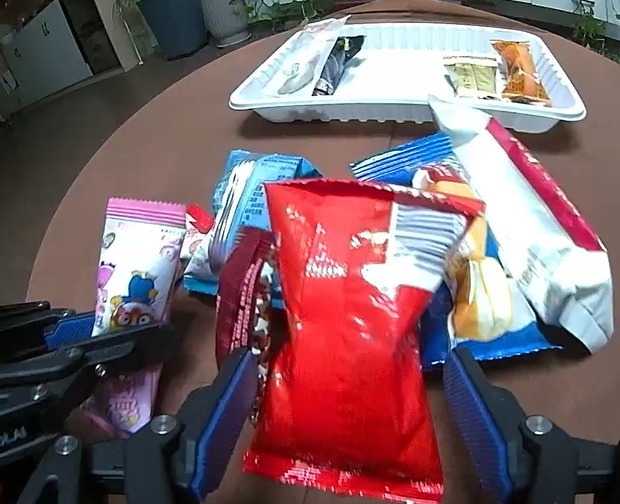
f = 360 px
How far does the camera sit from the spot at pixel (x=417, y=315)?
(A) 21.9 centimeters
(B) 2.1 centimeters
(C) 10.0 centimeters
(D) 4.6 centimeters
(C)
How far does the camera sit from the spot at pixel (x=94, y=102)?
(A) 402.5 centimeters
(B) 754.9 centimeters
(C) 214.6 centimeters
(C)
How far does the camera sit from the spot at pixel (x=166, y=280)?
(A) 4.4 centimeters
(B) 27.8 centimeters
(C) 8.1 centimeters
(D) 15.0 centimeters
(D)
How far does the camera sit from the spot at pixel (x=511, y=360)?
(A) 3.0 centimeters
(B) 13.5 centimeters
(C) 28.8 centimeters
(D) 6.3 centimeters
(B)
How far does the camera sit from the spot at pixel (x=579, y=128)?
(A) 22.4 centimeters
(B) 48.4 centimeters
(A)
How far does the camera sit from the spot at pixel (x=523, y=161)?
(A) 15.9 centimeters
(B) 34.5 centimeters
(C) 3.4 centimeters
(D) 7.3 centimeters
(A)
